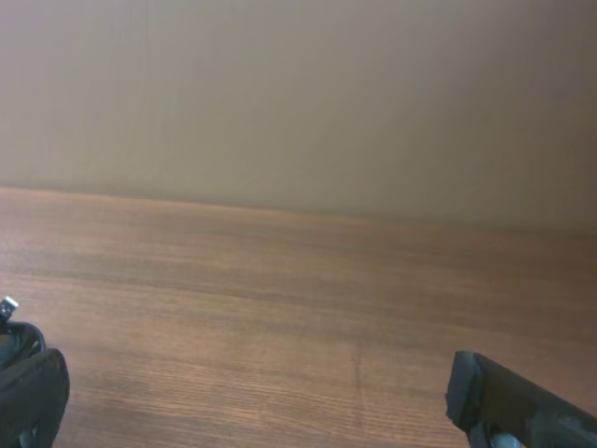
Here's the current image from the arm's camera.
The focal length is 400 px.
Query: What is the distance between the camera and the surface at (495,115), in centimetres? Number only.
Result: 57.3
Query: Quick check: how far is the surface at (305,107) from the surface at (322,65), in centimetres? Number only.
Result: 6.0
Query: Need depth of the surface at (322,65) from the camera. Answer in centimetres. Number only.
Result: 54.6
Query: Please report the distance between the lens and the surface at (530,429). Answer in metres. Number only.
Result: 0.073
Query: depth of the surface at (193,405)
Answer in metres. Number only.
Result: 0.294
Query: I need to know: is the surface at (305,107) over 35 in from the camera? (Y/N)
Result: N
